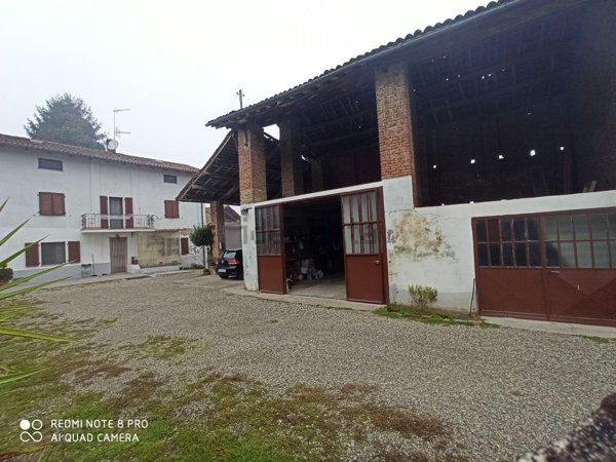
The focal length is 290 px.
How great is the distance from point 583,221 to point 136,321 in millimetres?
9714

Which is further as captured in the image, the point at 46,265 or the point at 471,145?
the point at 46,265

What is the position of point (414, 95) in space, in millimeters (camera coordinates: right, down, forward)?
(3457, -4392, 9336)

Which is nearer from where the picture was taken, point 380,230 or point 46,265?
point 380,230

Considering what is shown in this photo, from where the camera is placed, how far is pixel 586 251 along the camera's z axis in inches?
204

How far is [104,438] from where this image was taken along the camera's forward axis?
9.12ft

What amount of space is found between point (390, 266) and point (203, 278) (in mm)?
10929

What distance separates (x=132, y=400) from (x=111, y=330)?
3.85 meters

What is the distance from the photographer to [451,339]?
4.89m

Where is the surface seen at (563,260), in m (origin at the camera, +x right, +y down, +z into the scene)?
(4.77, 0.55, 5.36)

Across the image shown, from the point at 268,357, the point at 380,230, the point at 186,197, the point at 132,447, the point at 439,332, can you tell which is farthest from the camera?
the point at 186,197

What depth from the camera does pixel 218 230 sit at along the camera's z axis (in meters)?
15.3

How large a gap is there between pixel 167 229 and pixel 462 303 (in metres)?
21.5

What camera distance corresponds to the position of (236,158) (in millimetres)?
12938

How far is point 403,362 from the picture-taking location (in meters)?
4.07

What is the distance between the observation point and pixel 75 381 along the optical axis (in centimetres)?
402

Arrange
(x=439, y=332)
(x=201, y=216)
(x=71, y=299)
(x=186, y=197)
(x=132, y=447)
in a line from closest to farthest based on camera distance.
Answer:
(x=132, y=447), (x=439, y=332), (x=71, y=299), (x=186, y=197), (x=201, y=216)

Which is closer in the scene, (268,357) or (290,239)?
(268,357)

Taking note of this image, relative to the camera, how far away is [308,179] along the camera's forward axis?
47.5 feet

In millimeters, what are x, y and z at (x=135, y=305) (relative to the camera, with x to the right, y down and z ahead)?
(-5463, 2350, 9062)

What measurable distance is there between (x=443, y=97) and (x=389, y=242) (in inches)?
241

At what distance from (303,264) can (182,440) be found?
993cm

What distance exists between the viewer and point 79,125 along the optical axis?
33.8m
